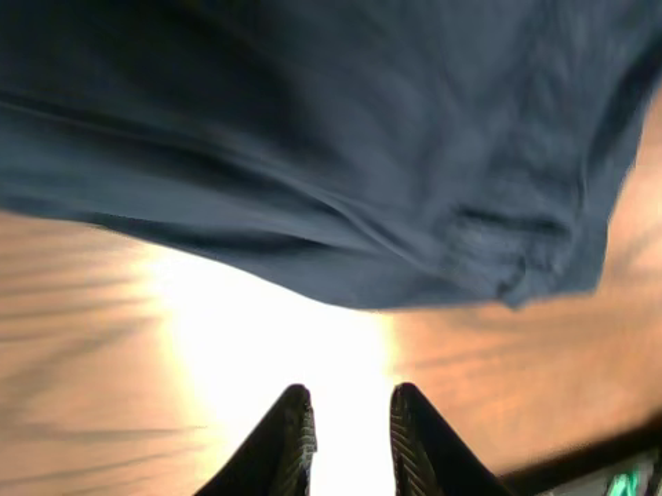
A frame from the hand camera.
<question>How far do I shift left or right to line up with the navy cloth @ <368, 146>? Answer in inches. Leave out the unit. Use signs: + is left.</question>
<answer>-0.3</answer>
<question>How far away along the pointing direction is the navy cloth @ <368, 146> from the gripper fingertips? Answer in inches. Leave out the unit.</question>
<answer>4.0</answer>
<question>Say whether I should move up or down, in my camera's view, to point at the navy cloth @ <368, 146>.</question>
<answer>up</answer>
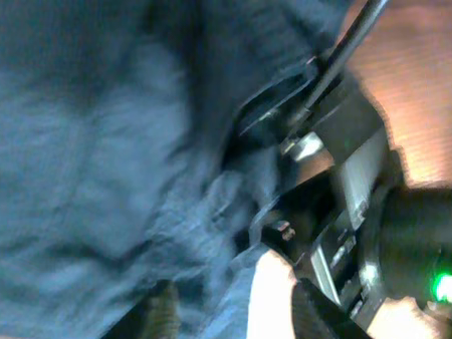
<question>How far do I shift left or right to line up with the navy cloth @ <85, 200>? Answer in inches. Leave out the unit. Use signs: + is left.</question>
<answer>3.8</answer>
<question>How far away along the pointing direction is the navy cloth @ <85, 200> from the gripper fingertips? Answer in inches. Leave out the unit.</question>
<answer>4.6</answer>
